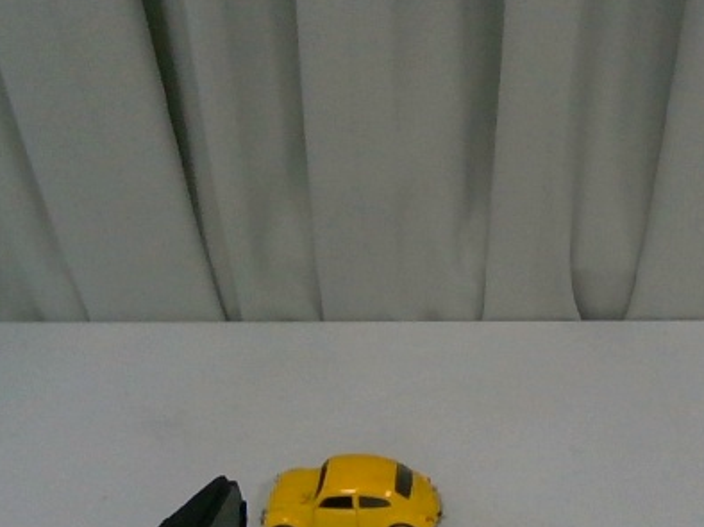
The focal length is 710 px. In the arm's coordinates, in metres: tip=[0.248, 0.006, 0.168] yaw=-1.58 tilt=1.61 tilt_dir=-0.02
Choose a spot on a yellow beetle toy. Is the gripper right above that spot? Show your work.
Yellow beetle toy: pixel (352, 504)
Going straight down, the gripper lands: below the image
Error right in the image ≈ -0.061 m
Error up in the image ≈ 0.223 m
Image right, in the arm's axes = (cos(yaw), sin(yaw)) = (cos(-1.58), sin(-1.58)) = (-0.009, -1.000)
Image up, in the arm's axes = (-sin(yaw), cos(yaw)) = (1.000, -0.009)
Move = error right × image right + error up × image up = -0.061 × (-0.009, -1.000) + 0.223 × (1.000, -0.009) = (0.224, 0.059) m
Goal = tip + move = (0.248, 0.006) + (0.224, 0.059) = (0.472, 0.065) m
Length of the move = √(0.224² + 0.059²) = 0.232 m
Lined up (within 0.02 m)? 0.232 ≥ 0.02, so no
